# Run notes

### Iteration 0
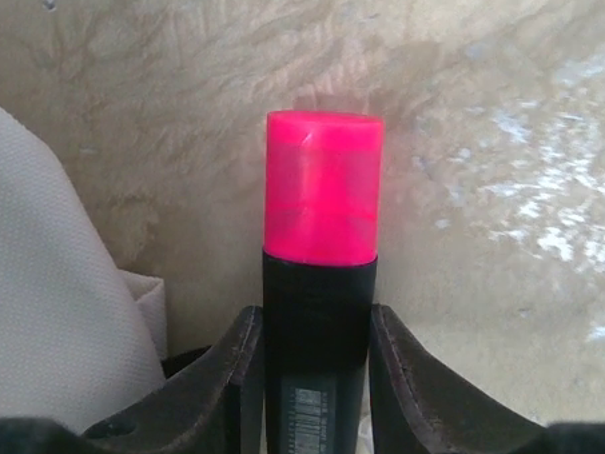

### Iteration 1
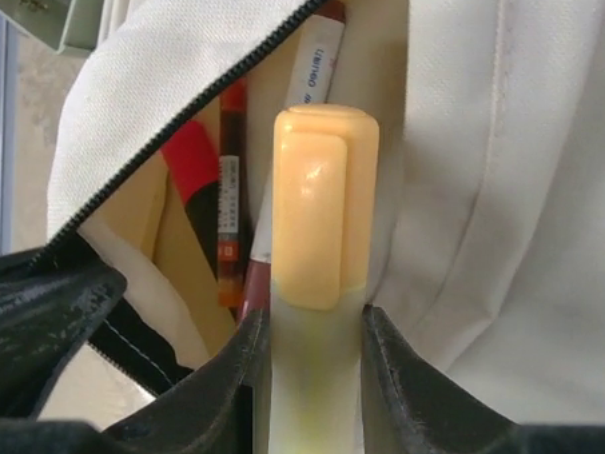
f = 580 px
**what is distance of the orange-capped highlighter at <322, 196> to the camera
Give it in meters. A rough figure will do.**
about 0.12 meters

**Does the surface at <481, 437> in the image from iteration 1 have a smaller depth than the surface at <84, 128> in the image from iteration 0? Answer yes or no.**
yes

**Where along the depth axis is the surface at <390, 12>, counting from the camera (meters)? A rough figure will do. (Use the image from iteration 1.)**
about 0.18 meters

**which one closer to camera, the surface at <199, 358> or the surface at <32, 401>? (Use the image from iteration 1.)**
the surface at <32, 401>

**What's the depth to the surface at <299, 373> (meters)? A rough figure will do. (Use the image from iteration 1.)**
about 0.14 meters

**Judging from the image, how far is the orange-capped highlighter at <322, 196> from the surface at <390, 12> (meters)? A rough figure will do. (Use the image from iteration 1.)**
about 0.08 meters

